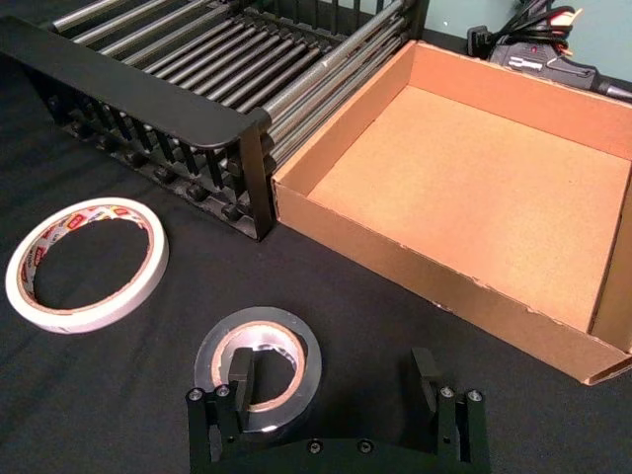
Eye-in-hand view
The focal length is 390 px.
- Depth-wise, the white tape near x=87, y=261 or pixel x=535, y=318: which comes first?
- pixel x=535, y=318
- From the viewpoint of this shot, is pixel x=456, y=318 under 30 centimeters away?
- yes
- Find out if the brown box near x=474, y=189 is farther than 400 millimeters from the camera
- no
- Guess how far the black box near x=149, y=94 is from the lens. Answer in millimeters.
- 202 millimeters
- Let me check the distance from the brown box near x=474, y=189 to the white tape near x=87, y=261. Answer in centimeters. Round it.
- 27 centimeters
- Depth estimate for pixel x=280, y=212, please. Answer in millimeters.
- 252 millimeters
